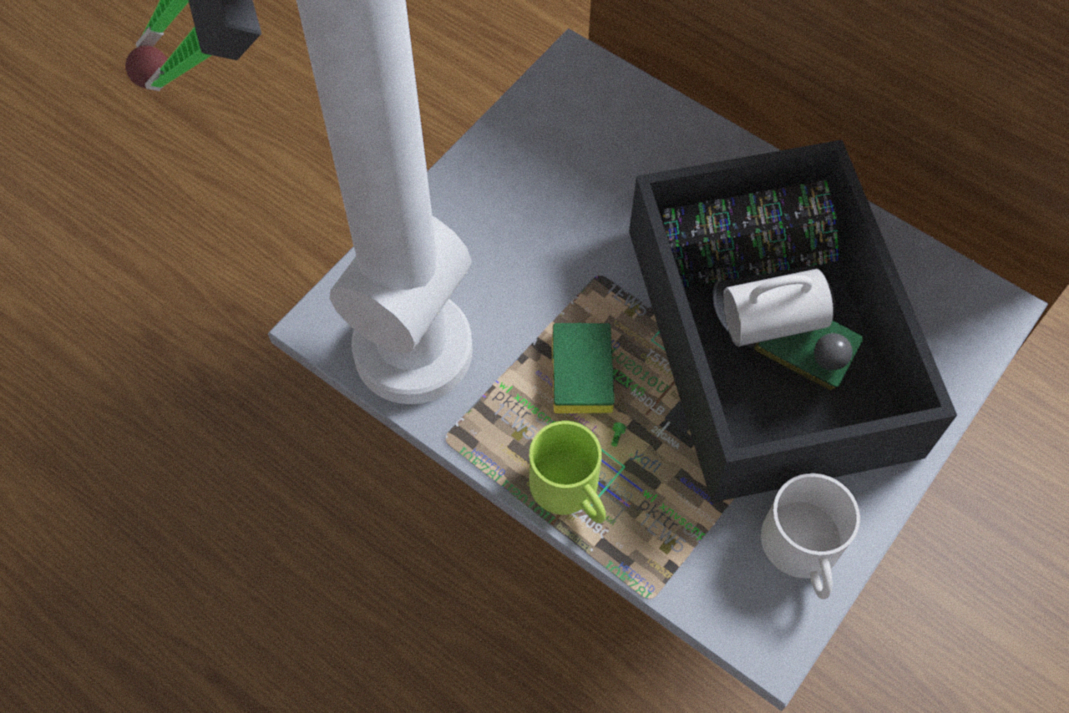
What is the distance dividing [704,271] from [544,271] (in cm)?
20.5

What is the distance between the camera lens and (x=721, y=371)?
148.0 cm

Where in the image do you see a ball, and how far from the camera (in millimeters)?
(144, 63), 1225 millimeters

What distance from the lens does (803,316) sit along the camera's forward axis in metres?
1.366

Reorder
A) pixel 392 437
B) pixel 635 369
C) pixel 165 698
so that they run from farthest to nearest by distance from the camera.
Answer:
pixel 392 437
pixel 165 698
pixel 635 369

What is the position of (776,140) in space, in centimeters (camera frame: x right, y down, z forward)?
(34.4, -30.8, 174.7)

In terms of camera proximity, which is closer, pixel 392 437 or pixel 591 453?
pixel 591 453

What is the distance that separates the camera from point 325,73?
0.996 meters

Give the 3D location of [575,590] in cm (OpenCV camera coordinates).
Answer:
(7.5, 42.4, 221.7)

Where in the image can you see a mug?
[811,527]

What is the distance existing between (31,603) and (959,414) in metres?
1.633

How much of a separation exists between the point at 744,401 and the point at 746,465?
158 millimetres

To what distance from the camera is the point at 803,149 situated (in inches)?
58.68

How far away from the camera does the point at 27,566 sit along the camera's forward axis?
2.230 meters

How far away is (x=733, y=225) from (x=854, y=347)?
0.200m

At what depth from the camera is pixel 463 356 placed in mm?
1453

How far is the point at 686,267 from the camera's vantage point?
1.477 metres

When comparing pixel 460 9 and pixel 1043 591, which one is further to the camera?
pixel 460 9

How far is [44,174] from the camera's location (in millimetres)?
2635
